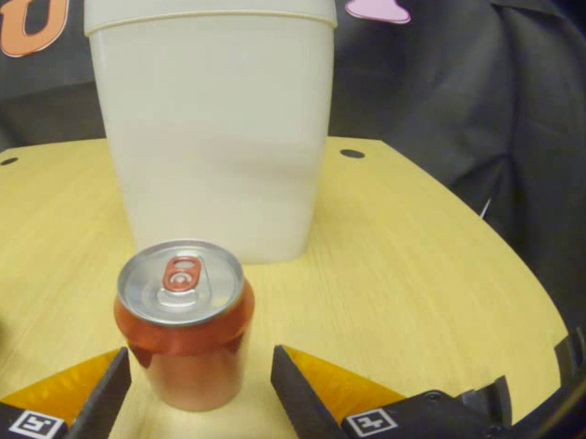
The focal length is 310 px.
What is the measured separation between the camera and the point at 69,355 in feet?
0.514

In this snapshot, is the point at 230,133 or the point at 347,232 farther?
the point at 347,232

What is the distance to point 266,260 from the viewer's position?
11.78 inches

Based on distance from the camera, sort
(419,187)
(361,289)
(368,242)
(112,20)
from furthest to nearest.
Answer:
(419,187)
(368,242)
(361,289)
(112,20)

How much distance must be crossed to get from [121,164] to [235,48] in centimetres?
14.3

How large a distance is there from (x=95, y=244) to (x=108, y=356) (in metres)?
0.218

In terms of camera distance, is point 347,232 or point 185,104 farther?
point 347,232

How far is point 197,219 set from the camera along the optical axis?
0.848ft

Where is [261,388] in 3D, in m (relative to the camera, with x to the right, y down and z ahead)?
(-0.013, 0.133, 0.176)

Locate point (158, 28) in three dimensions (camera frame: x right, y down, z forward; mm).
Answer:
(-80, -155, 151)

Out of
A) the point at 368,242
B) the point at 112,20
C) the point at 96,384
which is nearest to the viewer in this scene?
the point at 96,384

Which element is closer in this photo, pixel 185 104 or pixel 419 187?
pixel 185 104

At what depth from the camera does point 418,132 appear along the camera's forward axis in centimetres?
74.5

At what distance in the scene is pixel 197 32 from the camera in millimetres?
160

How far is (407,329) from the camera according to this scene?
0.780 feet

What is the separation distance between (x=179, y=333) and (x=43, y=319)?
0.191 m

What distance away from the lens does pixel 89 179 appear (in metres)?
0.425

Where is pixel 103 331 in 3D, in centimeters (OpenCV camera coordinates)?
(-14.6, 10.5, 18.7)

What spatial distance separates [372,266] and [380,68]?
605 mm

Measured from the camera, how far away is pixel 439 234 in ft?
1.244

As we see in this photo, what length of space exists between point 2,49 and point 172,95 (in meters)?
0.876

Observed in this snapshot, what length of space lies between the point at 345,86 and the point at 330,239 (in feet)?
1.718

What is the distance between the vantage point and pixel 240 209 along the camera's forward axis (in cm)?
26.0
